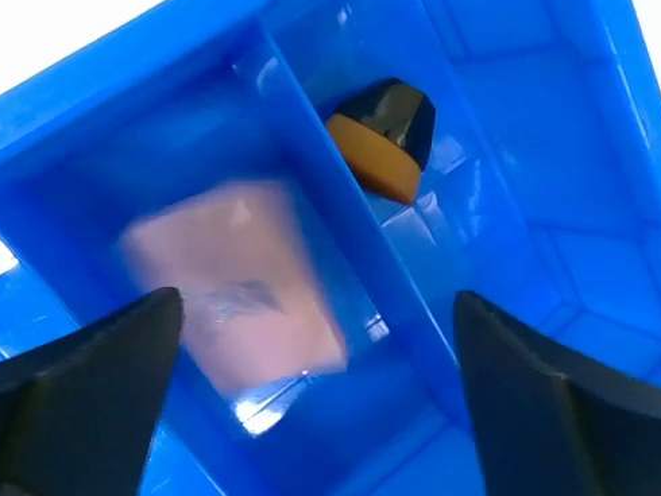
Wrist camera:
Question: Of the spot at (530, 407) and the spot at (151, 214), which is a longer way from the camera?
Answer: The spot at (151, 214)

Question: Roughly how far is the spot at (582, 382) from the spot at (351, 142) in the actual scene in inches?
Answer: About 4.8 inches

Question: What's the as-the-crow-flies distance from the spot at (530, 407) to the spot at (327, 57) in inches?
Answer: About 5.9 inches

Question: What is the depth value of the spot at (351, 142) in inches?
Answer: About 7.2 inches

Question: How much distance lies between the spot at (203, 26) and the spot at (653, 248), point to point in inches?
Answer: About 6.4 inches

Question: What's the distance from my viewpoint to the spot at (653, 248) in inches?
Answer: About 7.1 inches

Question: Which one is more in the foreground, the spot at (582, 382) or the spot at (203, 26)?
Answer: The spot at (582, 382)

